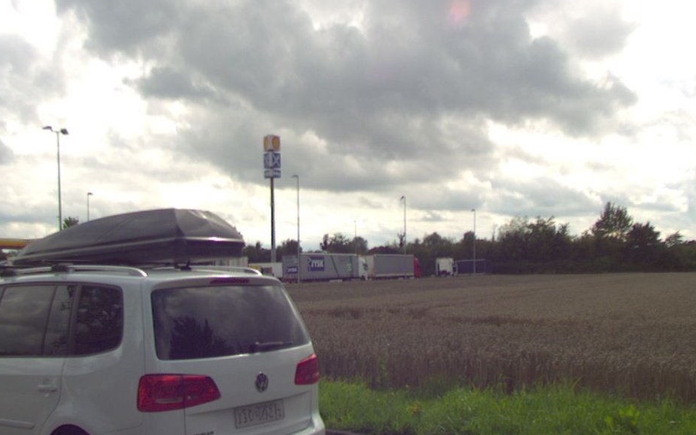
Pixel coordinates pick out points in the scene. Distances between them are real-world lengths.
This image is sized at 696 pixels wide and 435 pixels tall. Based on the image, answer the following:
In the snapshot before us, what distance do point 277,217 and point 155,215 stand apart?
1137 mm

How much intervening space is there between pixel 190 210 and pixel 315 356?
1.45m

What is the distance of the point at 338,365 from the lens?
13.0 feet

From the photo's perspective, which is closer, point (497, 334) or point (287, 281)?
point (287, 281)

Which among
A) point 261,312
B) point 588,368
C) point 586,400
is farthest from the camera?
point 588,368

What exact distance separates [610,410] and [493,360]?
1788 mm

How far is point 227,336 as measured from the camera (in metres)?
3.73

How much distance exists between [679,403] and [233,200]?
4.70 m

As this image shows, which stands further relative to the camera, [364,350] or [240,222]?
[240,222]

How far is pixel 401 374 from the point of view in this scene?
14.8ft

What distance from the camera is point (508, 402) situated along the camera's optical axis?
734 centimetres

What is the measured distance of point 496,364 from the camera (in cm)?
828

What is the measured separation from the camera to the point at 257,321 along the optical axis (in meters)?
3.75

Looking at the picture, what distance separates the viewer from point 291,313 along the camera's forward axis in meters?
3.79

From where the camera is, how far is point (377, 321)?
4521 millimetres

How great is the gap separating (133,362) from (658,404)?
203 inches

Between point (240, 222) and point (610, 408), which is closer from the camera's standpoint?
point (240, 222)

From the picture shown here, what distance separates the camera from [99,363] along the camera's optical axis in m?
4.14

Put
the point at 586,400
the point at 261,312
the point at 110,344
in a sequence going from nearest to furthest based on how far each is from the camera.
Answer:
the point at 261,312 → the point at 110,344 → the point at 586,400

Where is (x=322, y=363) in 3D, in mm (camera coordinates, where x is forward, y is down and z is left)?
(3902, 752, 140)

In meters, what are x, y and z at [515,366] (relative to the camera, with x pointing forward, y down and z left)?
(8.54, 1.66, -1.89)

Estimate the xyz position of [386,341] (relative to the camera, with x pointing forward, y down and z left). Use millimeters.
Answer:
(4503, 730, -230)

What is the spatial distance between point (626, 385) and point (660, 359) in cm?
42
